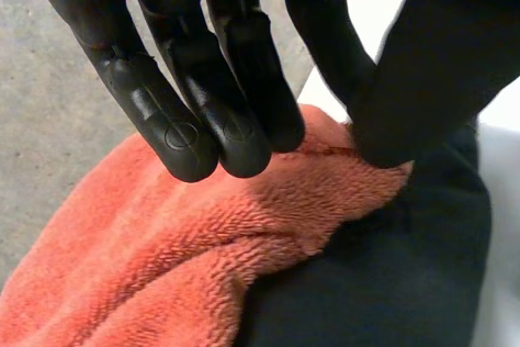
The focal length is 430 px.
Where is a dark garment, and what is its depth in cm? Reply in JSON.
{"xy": [353, 342], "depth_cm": 14.1}
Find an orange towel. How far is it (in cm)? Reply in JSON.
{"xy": [110, 332], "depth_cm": 13.8}
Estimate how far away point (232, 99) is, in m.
0.12
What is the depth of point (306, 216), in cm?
15.7
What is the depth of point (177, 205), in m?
0.18
